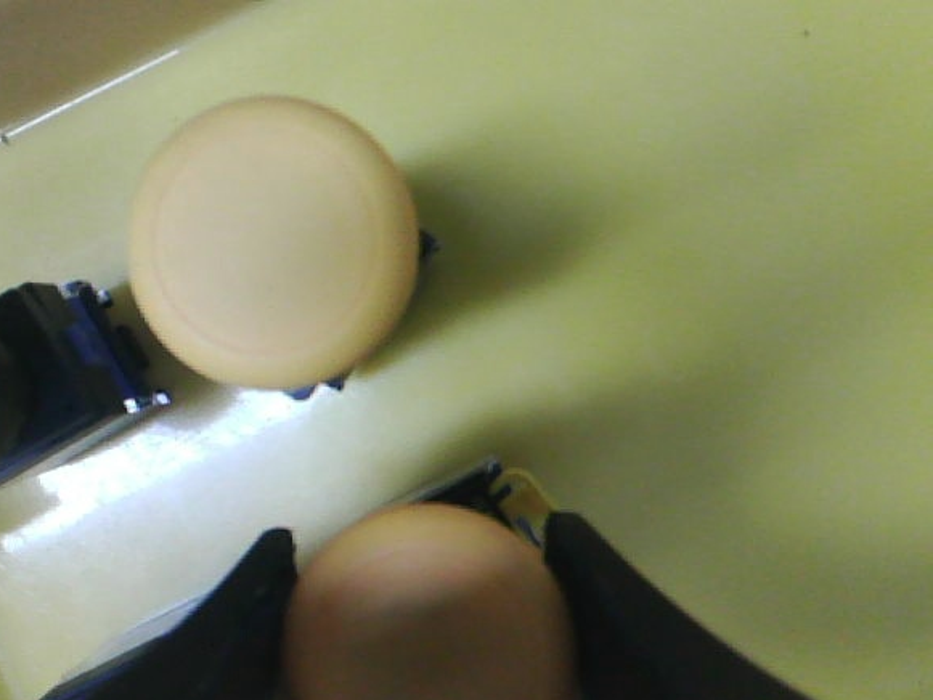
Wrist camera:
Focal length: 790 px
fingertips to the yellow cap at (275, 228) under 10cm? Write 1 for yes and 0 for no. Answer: 1
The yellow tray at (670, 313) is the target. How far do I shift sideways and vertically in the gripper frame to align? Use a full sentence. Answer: Aligning the claw with the yellow tray at (670, 313) in the end effector's frame takes 5.3cm right and 2.0cm up.
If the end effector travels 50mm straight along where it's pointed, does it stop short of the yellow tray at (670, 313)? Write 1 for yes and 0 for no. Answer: 1
